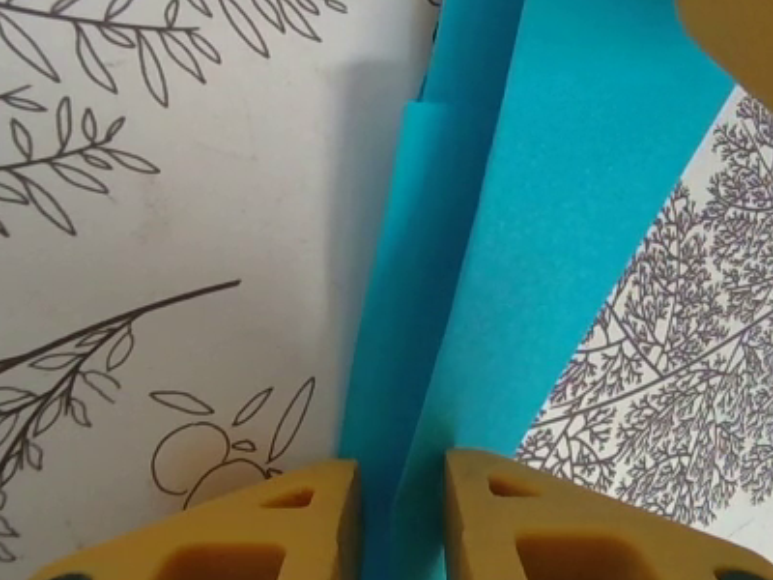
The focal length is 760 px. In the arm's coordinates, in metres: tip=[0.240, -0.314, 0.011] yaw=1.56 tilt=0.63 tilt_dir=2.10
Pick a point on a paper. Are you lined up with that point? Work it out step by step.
Paper: pixel (107, 18)
Going straight down, the gripper lands at: (398, 489)
Error right in the picture ~ -0.031 m
Error up in the picture ~ 0.056 m
Picture right, in the arm's axes = (cos(yaw), sin(yaw)) = (cos(1.56), sin(1.56)) = (0.011, 1.000)
Picture up, in the arm's axes = (-sin(yaw), cos(yaw)) = (-1.000, 0.011)
Move = error right * picture right + error up * picture up = -0.031 * (0.011, 1.000) + 0.056 * (-1.000, 0.011) = (-0.056, -0.030) m
New position = tip + move = (0.240, -0.314) + (-0.056, -0.030) = (0.184, -0.344) m
Distance to move = sqrt((-0.056)**2 + (-0.030)**2) = 0.064 m
Lined up (within 0.02 m)? 0.064 >= 0.02, so no
